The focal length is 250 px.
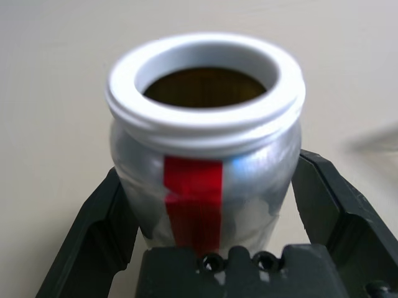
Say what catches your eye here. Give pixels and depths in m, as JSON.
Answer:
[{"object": "upright open bottle", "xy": [199, 186], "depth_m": 0.065}]

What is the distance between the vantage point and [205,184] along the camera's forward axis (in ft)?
0.214

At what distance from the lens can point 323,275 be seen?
57 mm

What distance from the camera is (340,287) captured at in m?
0.055

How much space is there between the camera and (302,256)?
0.062 metres

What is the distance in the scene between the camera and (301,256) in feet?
0.203

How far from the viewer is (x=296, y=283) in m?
0.056

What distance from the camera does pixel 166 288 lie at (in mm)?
57
